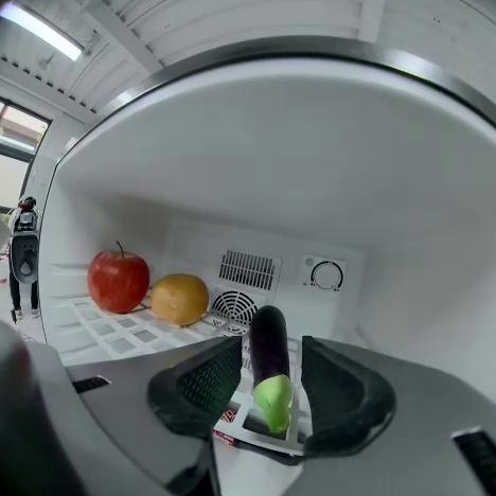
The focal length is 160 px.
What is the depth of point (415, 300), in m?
0.093
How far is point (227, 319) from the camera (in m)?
0.227
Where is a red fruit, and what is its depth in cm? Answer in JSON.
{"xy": [130, 273], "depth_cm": 14.6}
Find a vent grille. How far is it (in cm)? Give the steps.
Location: (248, 269)
Edge pixels: (245, 284), (251, 254)
Size in the image = sqrt((251 - 245)**2 + (284 - 254)**2) = 31 px
Real size ~ 4.7 cm
Distance from the camera = focal length * real size / size in the image = 160 * 4.7 / 31 = 24.3 cm
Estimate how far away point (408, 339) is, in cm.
8.8
